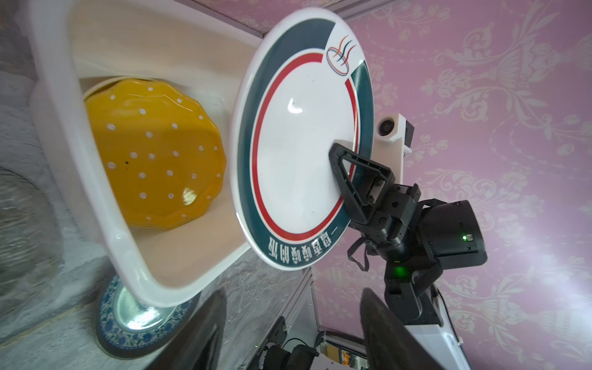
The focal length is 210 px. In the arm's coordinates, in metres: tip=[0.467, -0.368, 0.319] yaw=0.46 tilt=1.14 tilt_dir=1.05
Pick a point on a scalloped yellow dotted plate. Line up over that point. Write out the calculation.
Scalloped yellow dotted plate: at (155, 131)
Spot straight below the gripper: (145, 261)
Error right in the image ≈ 0.078 m
Error up in the image ≈ 0.133 m
Image right, in the arm's axes = (cos(yaw), sin(yaw)) = (cos(0.46), sin(0.46)) = (0.896, 0.444)
Image up, in the arm's axes = (-sin(yaw), cos(yaw)) = (-0.444, 0.896)
Move = error right × image right + error up × image up = 0.078 × (0.896, 0.444) + 0.133 × (-0.444, 0.896) = (0.011, 0.154) m
New position = tip + move = (0.467, -0.368) + (0.011, 0.154) = (0.478, -0.214) m
Distance to move = √(0.011² + 0.154²) = 0.154 m
Lined up to begin with (within 0.02 m)? 0.154 ≥ 0.02, so no
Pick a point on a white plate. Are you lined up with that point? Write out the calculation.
White plate: at (305, 105)
Spot straight below the gripper: (145, 261)
Error right in the image ≈ 0.057 m
Error up in the image ≈ 0.110 m
Image right, in the arm's axes = (cos(yaw), sin(yaw)) = (cos(0.46), sin(0.46)) = (0.896, 0.444)
Image up, in the arm's axes = (-sin(yaw), cos(yaw)) = (-0.444, 0.896)
Move = error right × image right + error up × image up = 0.057 × (0.896, 0.444) + 0.110 × (-0.444, 0.896) = (0.002, 0.124) m
New position = tip + move = (0.467, -0.368) + (0.002, 0.124) = (0.469, -0.244) m
Distance to move = √(0.002² + 0.124²) = 0.124 m
Lined up (within 0.02 m)? 0.124 ≥ 0.02, so no
